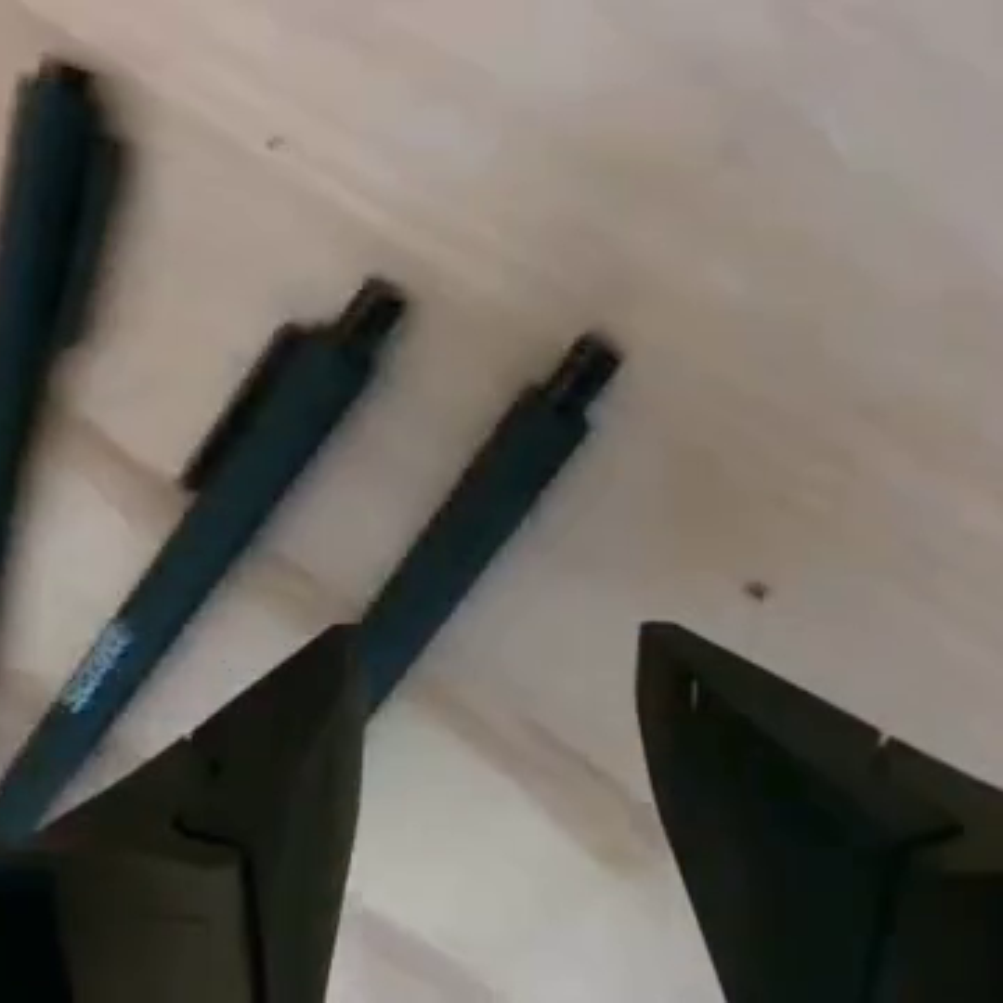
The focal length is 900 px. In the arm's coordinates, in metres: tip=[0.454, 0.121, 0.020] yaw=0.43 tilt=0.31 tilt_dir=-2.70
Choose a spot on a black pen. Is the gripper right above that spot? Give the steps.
Black pen: at (539, 433)
Spot straight below the gripper: (520, 601)
Gap right in the picture ≈ 0.003 m
Gap up in the picture ≈ 0.026 m
Picture right, in the arm's axes = (cos(yaw), sin(yaw)) = (cos(0.43), sin(0.43)) = (0.909, 0.417)
Picture up, in the arm's axes = (-sin(yaw), cos(yaw)) = (-0.417, 0.909)
Move = gap right * picture right + gap up * picture up = 0.003 * (0.909, 0.417) + 0.026 * (-0.417, 0.909) = (-0.008, 0.025) m
New position = tip + move = (0.454, 0.121) + (-0.008, 0.025) = (0.446, 0.146) m
Distance to move = sqrt((-0.008)^2 + 0.025^2) = 0.026 m
Lined up (within 0.02 m)? 0.026 >= 0.02, so no
